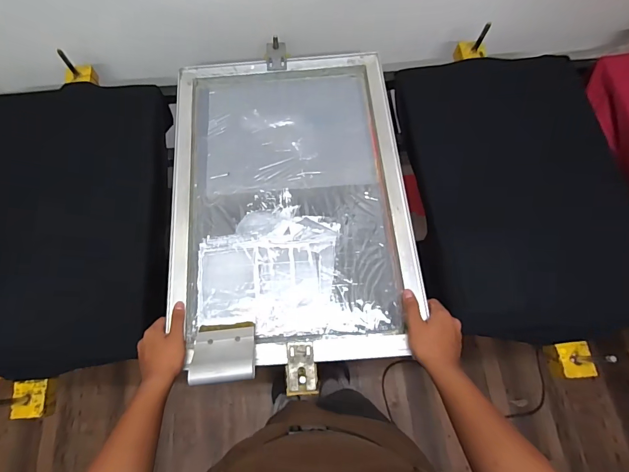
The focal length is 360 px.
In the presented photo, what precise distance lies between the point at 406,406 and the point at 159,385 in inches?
44.97

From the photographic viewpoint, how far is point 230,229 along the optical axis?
709mm

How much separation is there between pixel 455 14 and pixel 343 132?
0.68m

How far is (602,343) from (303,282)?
143.0 centimetres

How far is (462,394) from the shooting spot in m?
0.52

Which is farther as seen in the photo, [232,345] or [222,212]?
[222,212]

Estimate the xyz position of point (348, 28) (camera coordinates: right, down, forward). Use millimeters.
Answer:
(100, -647, 1132)

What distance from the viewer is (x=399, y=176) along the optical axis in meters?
0.74

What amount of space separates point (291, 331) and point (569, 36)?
1.27 m

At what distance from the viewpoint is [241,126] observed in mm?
800

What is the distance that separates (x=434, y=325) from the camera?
2.023 feet

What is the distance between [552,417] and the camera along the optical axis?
4.673 ft

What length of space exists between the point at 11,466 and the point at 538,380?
1.97 meters

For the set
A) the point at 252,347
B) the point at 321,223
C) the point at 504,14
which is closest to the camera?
the point at 252,347

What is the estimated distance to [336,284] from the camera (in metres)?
0.68

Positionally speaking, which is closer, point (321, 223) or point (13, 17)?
point (321, 223)

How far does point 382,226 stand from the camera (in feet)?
2.38

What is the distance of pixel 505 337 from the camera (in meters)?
1.36

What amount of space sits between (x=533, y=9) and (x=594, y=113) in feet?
1.46

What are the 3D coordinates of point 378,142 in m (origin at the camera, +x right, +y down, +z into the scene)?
(0.132, -0.196, 0.766)

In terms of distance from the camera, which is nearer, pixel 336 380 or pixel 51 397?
pixel 51 397

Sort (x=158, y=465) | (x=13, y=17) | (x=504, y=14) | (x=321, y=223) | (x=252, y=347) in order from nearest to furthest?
(x=252, y=347), (x=321, y=223), (x=13, y=17), (x=504, y=14), (x=158, y=465)

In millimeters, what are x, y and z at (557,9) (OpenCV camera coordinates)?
(721, -678, 1136)
